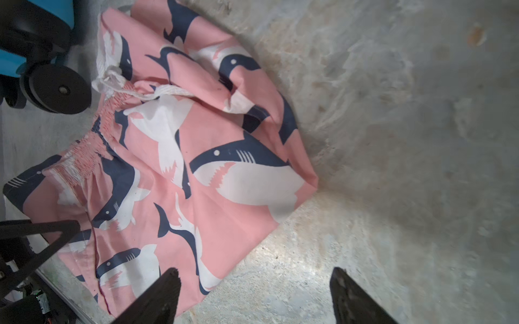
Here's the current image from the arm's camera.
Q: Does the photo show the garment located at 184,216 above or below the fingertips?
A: Above
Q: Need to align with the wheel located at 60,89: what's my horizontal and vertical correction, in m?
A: Left: 0.247 meters / up: 0.073 meters
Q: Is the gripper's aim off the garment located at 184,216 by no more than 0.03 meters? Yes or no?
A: No
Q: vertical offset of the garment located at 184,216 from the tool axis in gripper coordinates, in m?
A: Down: 0.040 meters
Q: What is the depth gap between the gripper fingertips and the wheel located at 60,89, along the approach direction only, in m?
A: 0.203 meters
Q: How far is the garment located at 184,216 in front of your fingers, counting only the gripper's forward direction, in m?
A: 0.095 meters
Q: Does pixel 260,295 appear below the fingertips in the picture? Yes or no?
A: Yes
